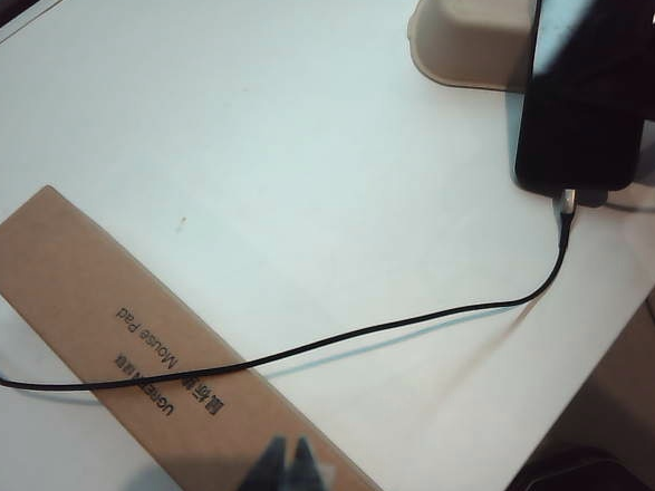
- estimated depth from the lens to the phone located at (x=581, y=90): 0.367 m.
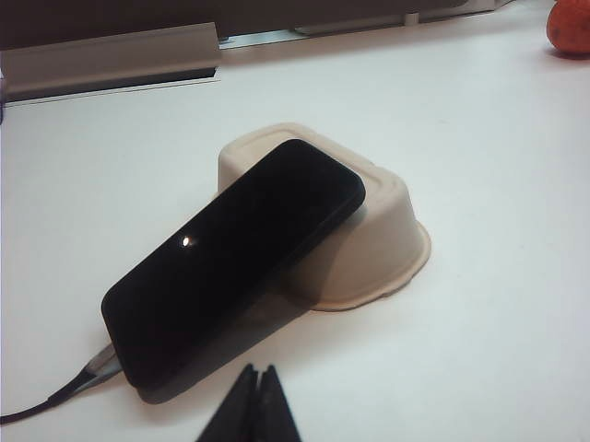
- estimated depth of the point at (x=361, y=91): 0.530 m.
